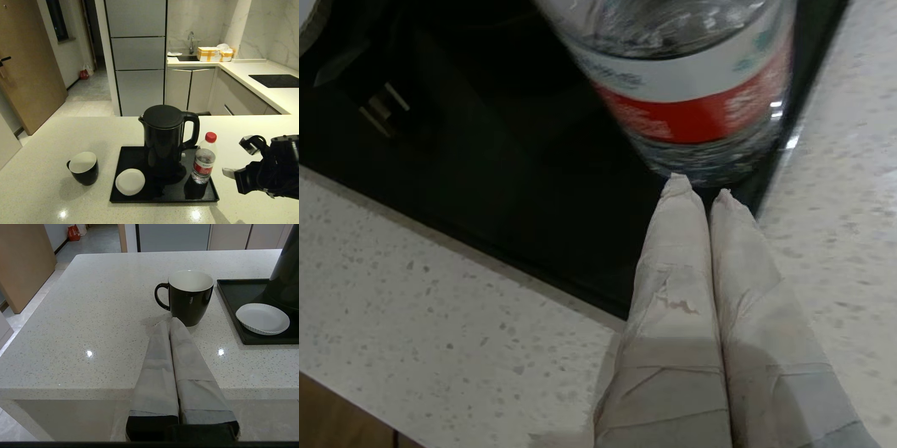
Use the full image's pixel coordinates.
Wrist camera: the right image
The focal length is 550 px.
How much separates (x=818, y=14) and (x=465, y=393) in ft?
0.73

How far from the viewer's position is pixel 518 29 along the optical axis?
25.7 centimetres

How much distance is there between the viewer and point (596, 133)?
240 millimetres

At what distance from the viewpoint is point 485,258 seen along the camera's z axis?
0.25m

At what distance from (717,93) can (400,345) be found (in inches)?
7.46

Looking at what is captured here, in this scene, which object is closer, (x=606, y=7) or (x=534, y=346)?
(x=606, y=7)

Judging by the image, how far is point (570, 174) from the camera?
0.788 ft

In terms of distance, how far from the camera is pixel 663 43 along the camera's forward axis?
11.5cm

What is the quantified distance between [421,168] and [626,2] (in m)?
0.18

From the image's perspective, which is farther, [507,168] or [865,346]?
[507,168]

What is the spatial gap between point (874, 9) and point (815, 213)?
0.293 ft

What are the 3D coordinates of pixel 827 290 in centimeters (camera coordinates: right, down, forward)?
(8.8, 2.6, 19.8)

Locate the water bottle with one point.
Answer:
[700,72]

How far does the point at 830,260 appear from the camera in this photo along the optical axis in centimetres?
20.0

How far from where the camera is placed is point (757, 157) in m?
0.20

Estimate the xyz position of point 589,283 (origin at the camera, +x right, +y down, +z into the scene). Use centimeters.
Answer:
(-0.3, 2.5, 22.7)

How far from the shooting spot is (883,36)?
211 mm
